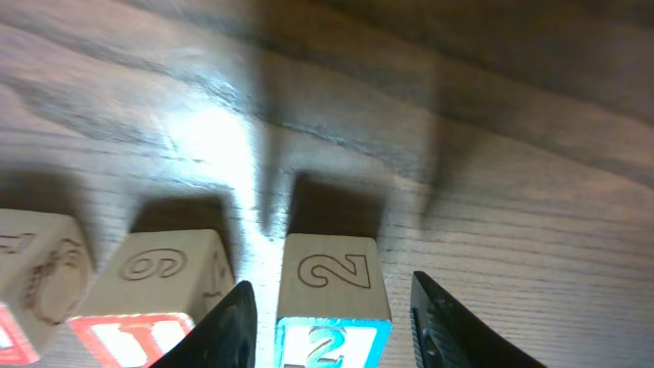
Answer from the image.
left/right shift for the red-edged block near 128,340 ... left 0.050 meters
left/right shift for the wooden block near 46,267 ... left 0.075 meters
